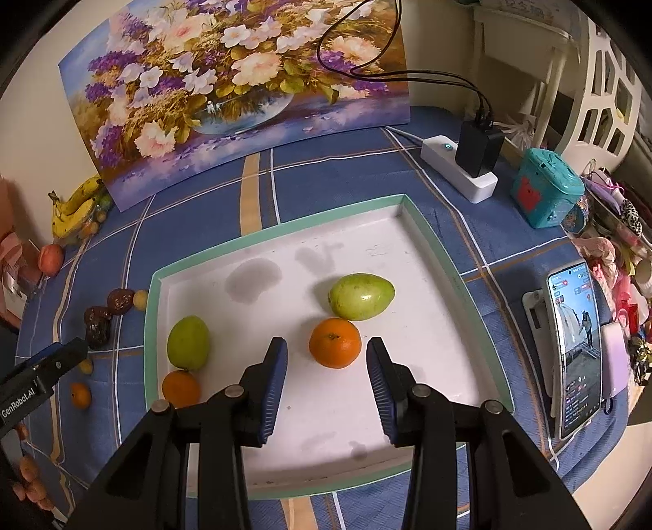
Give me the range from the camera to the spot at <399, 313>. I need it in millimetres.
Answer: 208mm
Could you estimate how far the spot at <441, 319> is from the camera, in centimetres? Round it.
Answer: 20cm
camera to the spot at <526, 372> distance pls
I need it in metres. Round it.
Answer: 0.16m
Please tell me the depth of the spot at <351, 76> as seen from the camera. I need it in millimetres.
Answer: 294mm
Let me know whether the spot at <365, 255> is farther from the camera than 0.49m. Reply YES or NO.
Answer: NO
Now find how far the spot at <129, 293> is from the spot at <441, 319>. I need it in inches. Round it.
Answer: 14in
